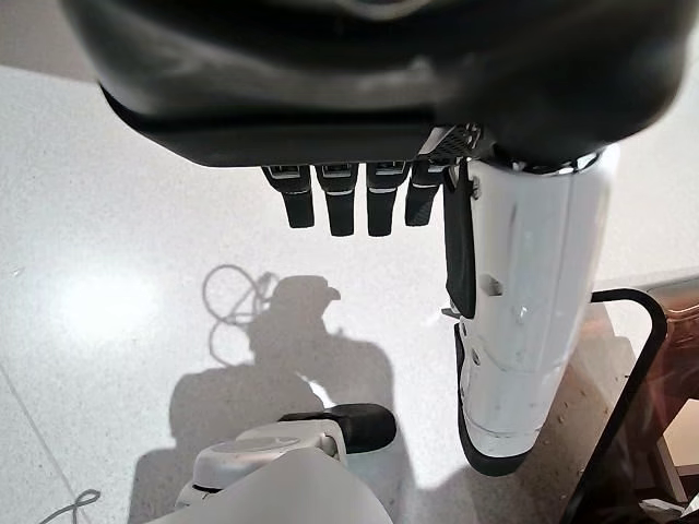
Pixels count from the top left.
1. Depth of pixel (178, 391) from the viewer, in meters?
0.522 m
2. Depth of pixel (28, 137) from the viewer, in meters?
0.619 m
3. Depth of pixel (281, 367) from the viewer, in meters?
0.553 m
